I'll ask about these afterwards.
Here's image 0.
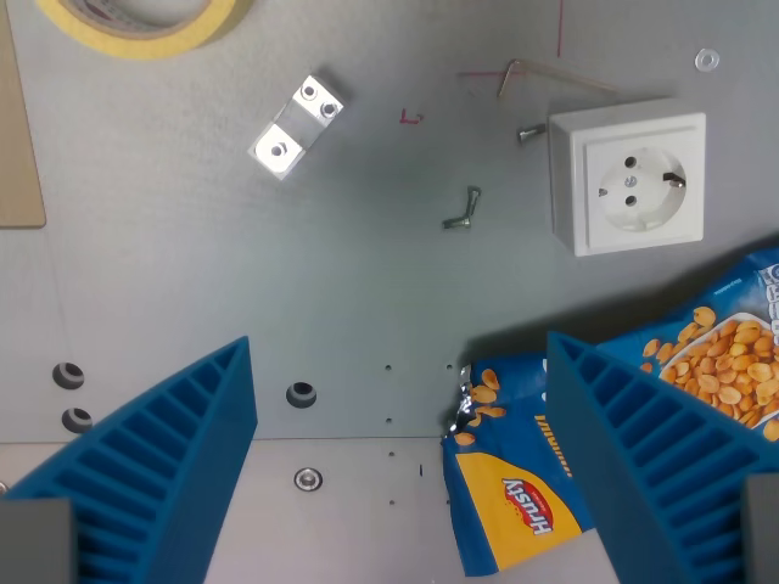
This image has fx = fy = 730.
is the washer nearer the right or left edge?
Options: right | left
right
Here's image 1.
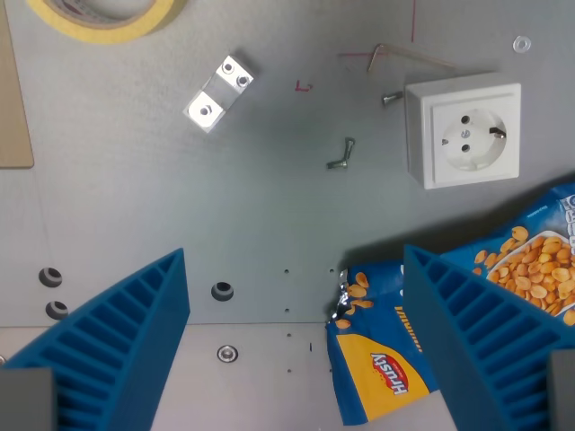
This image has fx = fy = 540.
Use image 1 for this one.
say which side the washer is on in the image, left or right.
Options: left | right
right
